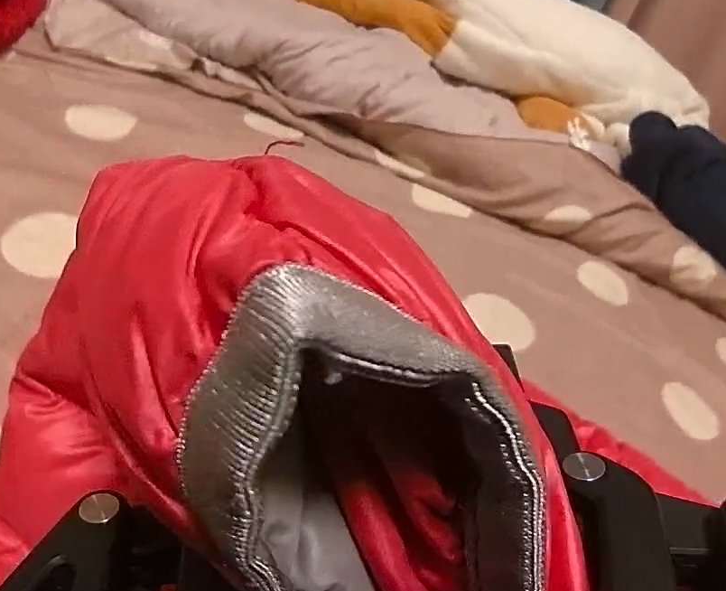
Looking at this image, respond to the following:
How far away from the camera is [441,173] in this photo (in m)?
0.555

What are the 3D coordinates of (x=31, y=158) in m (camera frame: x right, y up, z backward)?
(-0.254, 0.092, -0.360)

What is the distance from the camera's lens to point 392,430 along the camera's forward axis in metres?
0.066

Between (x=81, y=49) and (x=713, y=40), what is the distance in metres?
1.315

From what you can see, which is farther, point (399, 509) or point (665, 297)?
point (665, 297)

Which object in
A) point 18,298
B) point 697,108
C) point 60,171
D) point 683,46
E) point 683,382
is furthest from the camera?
point 683,46

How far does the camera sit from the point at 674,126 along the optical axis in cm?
57.0

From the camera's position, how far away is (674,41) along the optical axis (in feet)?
3.539

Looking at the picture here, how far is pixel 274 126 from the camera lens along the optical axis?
545 millimetres

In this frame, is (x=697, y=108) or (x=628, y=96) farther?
(x=697, y=108)

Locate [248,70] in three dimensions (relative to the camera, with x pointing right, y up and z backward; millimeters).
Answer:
(-140, 259, -611)

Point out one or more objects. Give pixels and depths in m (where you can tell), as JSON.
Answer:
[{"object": "ribbed grey knit cuff", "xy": [276, 378]}, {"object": "fluffy white plush toy", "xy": [556, 43], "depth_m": 0.665}, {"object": "red puffer jacket", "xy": [222, 323]}]

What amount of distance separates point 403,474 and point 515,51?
71.8 centimetres

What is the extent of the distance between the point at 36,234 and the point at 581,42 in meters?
0.696

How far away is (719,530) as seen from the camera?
0.212 feet

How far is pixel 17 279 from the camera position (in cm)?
27.9

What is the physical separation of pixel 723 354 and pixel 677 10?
96.6 cm

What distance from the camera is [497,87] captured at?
27.49 inches
